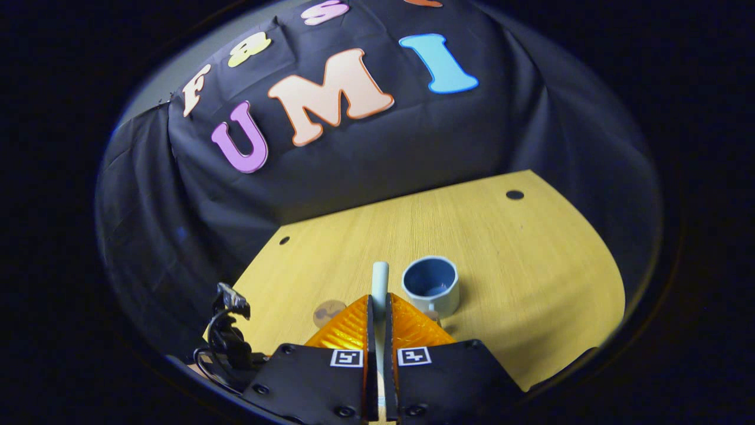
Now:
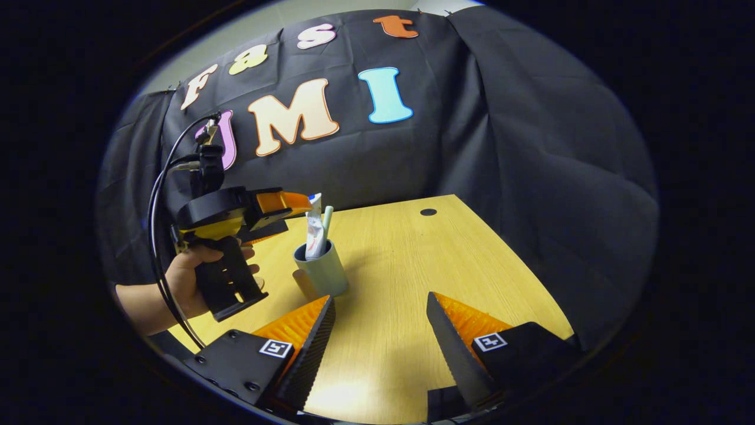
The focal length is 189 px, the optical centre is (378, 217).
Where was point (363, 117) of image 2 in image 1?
[421, 87]
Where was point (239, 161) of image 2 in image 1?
[273, 155]
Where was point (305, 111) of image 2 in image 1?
[345, 85]
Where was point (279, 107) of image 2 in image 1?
[309, 86]
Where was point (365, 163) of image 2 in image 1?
[433, 139]
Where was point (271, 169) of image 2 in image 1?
[316, 159]
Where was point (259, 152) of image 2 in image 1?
[297, 141]
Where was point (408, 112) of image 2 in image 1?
[473, 81]
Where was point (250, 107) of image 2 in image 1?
[271, 92]
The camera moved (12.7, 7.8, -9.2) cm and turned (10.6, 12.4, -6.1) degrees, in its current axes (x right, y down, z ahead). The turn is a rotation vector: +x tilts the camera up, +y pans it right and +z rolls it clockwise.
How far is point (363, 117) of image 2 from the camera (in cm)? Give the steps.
Same point in image 1: (421, 87)
Lens distortion: too large to triangulate
Estimated depth ≈ 64.1 cm
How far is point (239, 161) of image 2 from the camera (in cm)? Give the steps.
Same point in image 1: (273, 155)
Lens distortion: too large to triangulate
Estimated depth ≈ 63.0 cm
